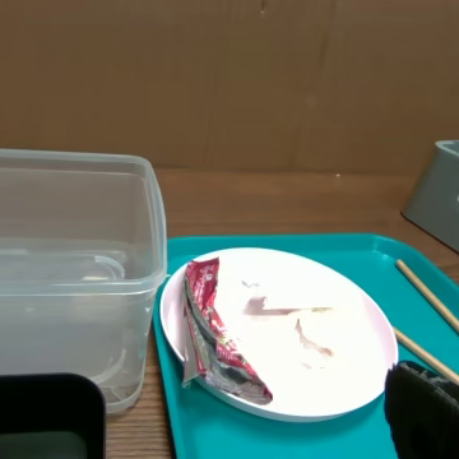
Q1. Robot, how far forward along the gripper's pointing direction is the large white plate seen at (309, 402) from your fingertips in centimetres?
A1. about 13.3 centimetres

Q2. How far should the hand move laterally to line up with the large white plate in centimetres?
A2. right 8.3 centimetres

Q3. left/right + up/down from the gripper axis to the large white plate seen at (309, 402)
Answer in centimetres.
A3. right 8.3 centimetres, then down 15.9 centimetres

